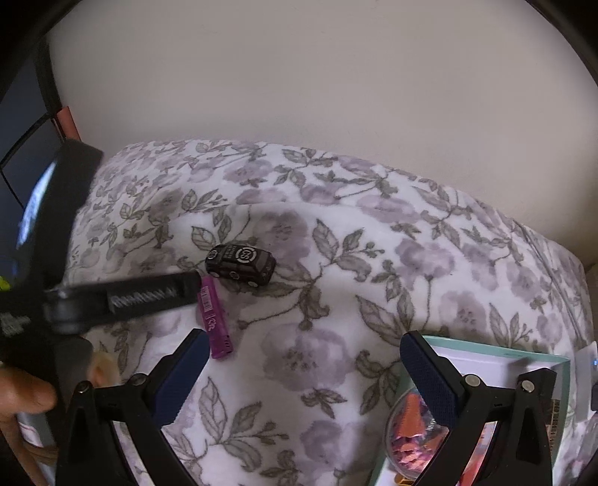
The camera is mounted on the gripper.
the car width across: 36 millimetres.
